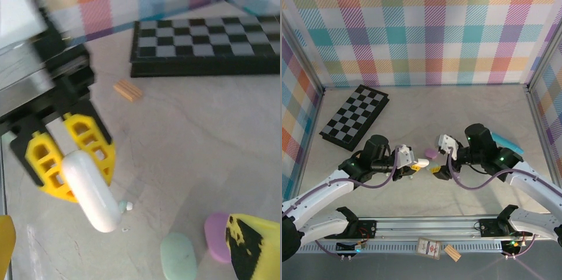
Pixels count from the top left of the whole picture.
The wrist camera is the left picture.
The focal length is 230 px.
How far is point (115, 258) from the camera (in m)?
0.306
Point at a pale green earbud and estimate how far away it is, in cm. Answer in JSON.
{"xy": [124, 205], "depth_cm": 34.0}
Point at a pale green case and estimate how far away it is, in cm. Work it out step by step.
Location: (178, 257)
Opposite edges: (160, 257), (194, 255)
Span in the image = sqrt((194 - 160)**2 + (257 - 255)**2) = 34 px
Real span ~ 4.1 cm
Depth = focal length * real span / span in the image = 230 * 4.1 / 34 = 27.7 cm
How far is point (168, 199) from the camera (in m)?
0.347
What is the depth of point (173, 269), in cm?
26.8
